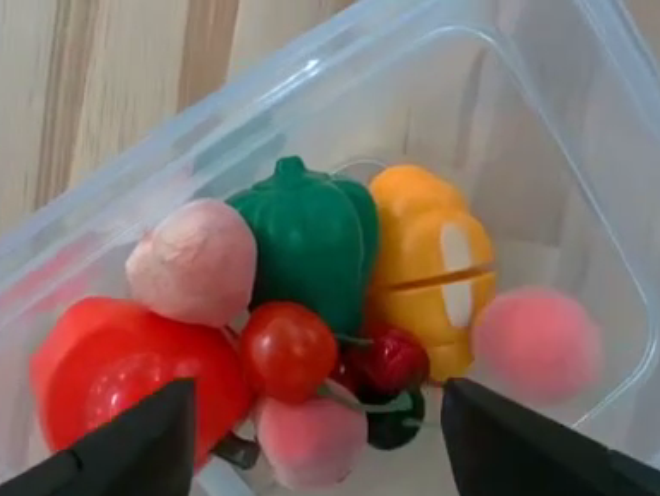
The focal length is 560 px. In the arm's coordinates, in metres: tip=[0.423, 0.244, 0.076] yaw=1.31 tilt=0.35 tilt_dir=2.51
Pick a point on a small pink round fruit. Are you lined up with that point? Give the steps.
Small pink round fruit: at (312, 433)
Spot straight below the gripper: (305, 384)
Offset right in the image ≈ 0.003 m
Offset up in the image ≈ -0.015 m
Image right, in the arm's axes = (cos(yaw), sin(yaw)) = (cos(1.31), sin(1.31)) = (0.258, 0.966)
Image up, in the arm's axes = (-sin(yaw), cos(yaw)) = (-0.966, 0.258)
Move = offset right × image right + offset up × image up = 0.003 × (0.258, 0.966) + (-0.015) × (-0.966, 0.258) = (0.015, -0.001) m
Goal = tip + move = (0.423, 0.244) + (0.015, -0.001) = (0.438, 0.243) m
Length of the move = √(0.015² + (-0.001)²) = 0.015 m
Lined up (within 0.02 m)? 0.015 < 0.02, so yes
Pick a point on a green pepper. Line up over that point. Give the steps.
Green pepper: at (307, 211)
Spot straight below the gripper: (305, 384)
Offset right in the image ≈ 0.003 m
Offset up in the image ≈ 0.044 m
Image right, in the arm's axes = (cos(yaw), sin(yaw)) = (cos(1.31), sin(1.31)) = (0.258, 0.966)
Image up, in the arm's axes = (-sin(yaw), cos(yaw)) = (-0.966, 0.258)
Move = offset right × image right + offset up × image up = 0.003 × (0.258, 0.966) + 0.044 × (-0.966, 0.258) = (-0.042, 0.014) m
Goal = tip + move = (0.423, 0.244) + (-0.042, 0.014) = (0.381, 0.258) m
Length of the move = √((-0.042)² + 0.014²) = 0.044 m
Lined up before moving (within 0.02 m)? 0.044 ≥ 0.02, so no
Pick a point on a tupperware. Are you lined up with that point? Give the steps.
Tupperware: at (503, 90)
Spot straight below the gripper: (305, 384)
Offset right in the image ≈ 0.082 m
Offset up in the image ≈ 0.095 m
Image right, in the arm's axes = (cos(yaw), sin(yaw)) = (cos(1.31), sin(1.31)) = (0.258, 0.966)
Image up, in the arm's axes = (-sin(yaw), cos(yaw)) = (-0.966, 0.258)
Move = offset right × image right + offset up × image up = 0.082 × (0.258, 0.966) + 0.095 × (-0.966, 0.258) = (-0.071, 0.104) m
Goal = tip + move = (0.423, 0.244) + (-0.071, 0.104) = (0.352, 0.348) m
Length of the move = √((-0.071)² + 0.104²) = 0.126 m
Lined up (within 0.02 m)? 0.126 ≥ 0.02, so no
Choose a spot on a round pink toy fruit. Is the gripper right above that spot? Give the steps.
Round pink toy fruit: at (191, 265)
Spot straight below the gripper: (305, 384)
Offset right in the image ≈ -0.028 m
Offset up in the image ≈ 0.029 m
Image right, in the arm's axes = (cos(yaw), sin(yaw)) = (cos(1.31), sin(1.31)) = (0.258, 0.966)
Image up, in the arm's axes = (-sin(yaw), cos(yaw)) = (-0.966, 0.258)
Move = offset right × image right + offset up × image up = -0.028 × (0.258, 0.966) + 0.029 × (-0.966, 0.258) = (-0.035, -0.020) m
Goal = tip + move = (0.423, 0.244) + (-0.035, -0.020) = (0.388, 0.224) m
Length of the move = √((-0.035)² + (-0.020)²) = 0.040 m
Lined up (within 0.02 m)? 0.040 ≥ 0.02, so no
